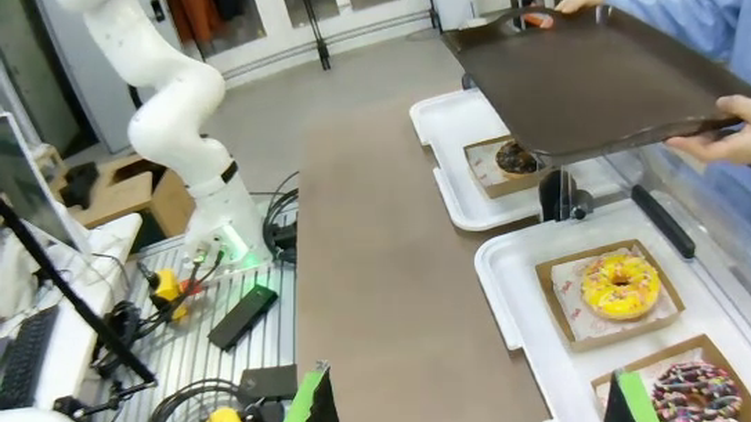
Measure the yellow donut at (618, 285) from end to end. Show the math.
Physical span ~ 9.1 cm
Edge pixels: (582, 287), (659, 287)
Apparent span = 659 - 582 = 77 px
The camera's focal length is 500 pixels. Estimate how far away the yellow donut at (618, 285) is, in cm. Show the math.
Distance = focal length * physical span / apparent span = 500 * 9.1 / 77 = 59.1 cm
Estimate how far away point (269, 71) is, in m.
4.064
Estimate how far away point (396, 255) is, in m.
0.728
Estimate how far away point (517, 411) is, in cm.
50.6
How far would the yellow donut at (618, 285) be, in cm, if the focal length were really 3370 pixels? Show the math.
Distance = focal length * physical span / apparent span = 3370 * 9.1 / 77 = 398.3 cm
